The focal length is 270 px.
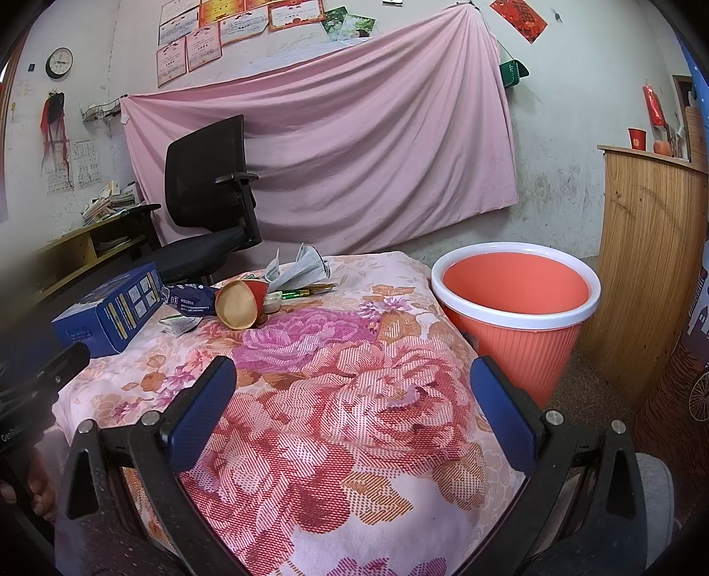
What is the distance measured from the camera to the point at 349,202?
1148 mm

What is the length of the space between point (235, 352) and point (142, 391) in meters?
0.106

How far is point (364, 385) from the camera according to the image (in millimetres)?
177

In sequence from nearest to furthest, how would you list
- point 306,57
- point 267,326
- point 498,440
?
point 498,440 → point 267,326 → point 306,57

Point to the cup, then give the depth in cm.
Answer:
(242,304), 26.9 cm

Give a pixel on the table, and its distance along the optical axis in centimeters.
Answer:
(355, 399), 16.4 centimeters

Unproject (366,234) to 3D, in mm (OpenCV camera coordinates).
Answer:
(74, -209, 1184)

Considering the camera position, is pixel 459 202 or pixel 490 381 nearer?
pixel 490 381

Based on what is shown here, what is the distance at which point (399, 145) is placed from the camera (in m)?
1.067

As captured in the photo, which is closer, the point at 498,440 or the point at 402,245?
the point at 498,440

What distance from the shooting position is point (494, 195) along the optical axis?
1115mm

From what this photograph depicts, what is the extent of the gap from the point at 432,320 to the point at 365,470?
0.584 feet

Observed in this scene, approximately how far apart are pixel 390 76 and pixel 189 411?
130.2cm

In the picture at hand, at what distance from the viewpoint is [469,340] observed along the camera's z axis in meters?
0.316

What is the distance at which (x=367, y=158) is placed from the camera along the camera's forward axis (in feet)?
3.554

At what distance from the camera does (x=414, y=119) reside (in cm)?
101.8

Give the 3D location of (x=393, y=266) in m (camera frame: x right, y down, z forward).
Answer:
(0.070, -0.024, 0.425)

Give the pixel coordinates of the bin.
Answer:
(516, 306)

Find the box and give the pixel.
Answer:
[111, 310]

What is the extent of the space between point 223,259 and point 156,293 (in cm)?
43.6

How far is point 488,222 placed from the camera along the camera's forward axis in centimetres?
124.0
